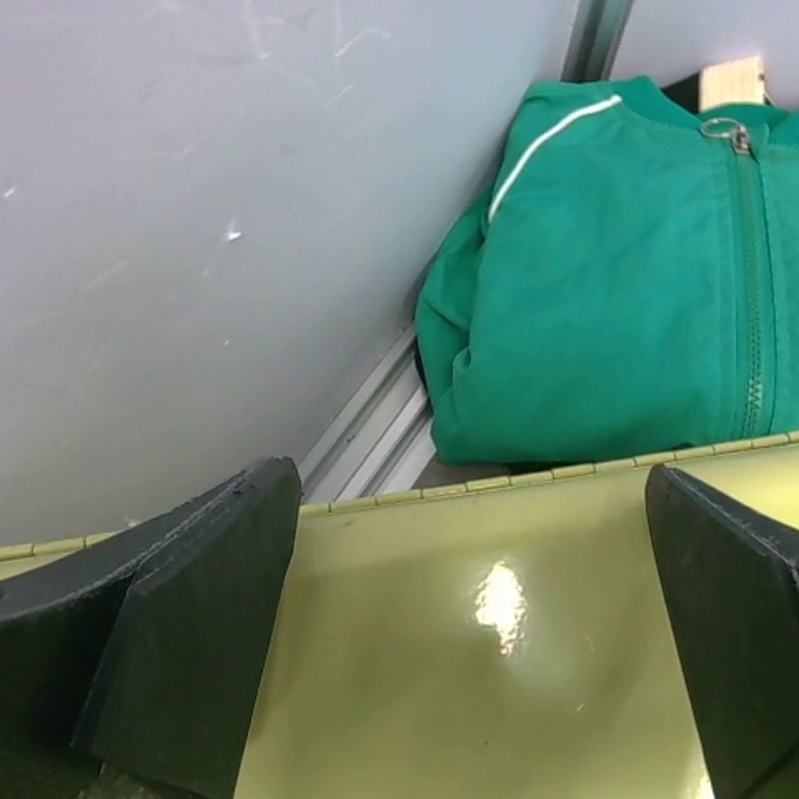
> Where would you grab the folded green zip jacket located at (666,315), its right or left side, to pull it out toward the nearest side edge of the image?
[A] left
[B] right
[B] right
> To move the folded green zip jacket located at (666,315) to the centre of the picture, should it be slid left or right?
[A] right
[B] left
[B] left
